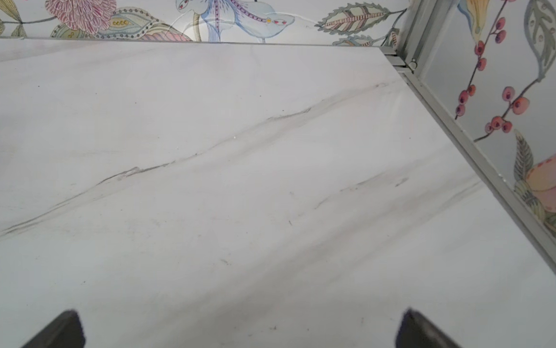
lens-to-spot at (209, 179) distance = 25 cm
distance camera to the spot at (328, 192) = 26 cm
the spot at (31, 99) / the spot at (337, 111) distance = 30 cm
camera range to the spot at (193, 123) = 29 cm
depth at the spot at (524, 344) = 21 cm
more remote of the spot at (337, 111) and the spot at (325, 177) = the spot at (337, 111)
